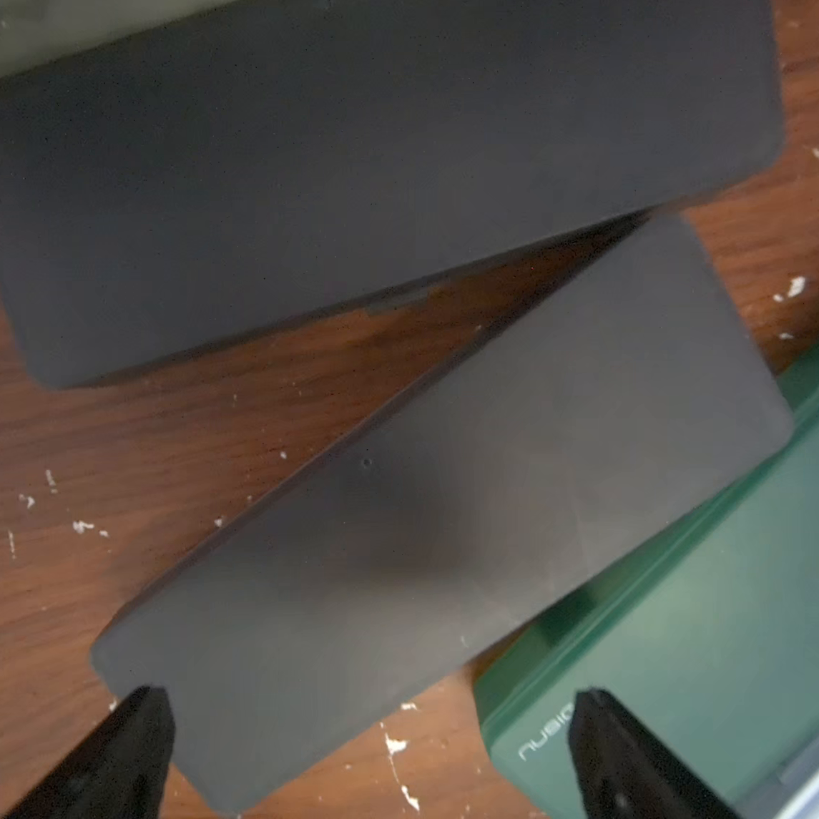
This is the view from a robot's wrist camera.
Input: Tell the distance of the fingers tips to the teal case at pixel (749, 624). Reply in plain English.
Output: The straight-line distance between the gripper tips and the teal case at pixel (749, 624) is 11.4 cm.
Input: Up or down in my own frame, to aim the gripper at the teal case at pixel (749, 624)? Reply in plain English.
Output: In the end effector's frame, the vertical direction toward the teal case at pixel (749, 624) is down.
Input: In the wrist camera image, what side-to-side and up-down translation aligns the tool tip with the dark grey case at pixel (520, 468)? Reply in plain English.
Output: To point right at the dark grey case at pixel (520, 468), I need to shift 4.0 cm right and 1.7 cm up.
